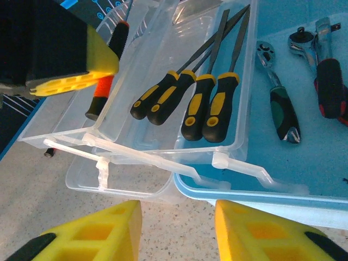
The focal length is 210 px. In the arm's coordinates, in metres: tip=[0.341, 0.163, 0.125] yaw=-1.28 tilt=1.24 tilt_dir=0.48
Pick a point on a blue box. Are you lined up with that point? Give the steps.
Blue box: at (313, 163)
Spot straight below the gripper: (247, 259)
Error right in the picture ≈ 0.072 m
Error up in the picture ≈ 0.064 m
Picture right, in the arm's axes = (cos(yaw), sin(yaw)) = (cos(-1.28), sin(-1.28)) = (0.287, -0.958)
Picture up, in the arm's axes = (-sin(yaw), cos(yaw)) = (0.958, 0.287)
Move = error right × picture right + error up × picture up = 0.072 × (0.287, -0.958) + 0.064 × (0.958, 0.287) = (0.082, -0.051) m
New position = tip + move = (0.341, 0.163) + (0.082, -0.051) = (0.423, 0.112) m
Distance to move = √(0.082² + (-0.051)²) = 0.097 m
Lined up (within 0.02 m)? 0.097 ≥ 0.02, so no
